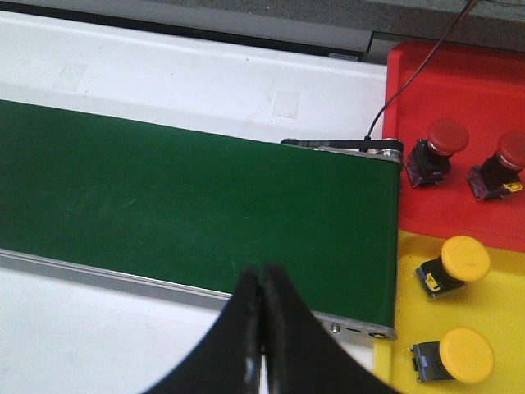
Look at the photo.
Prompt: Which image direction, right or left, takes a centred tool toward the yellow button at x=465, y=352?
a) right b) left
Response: a) right

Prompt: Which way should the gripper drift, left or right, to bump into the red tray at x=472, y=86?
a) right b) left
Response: a) right

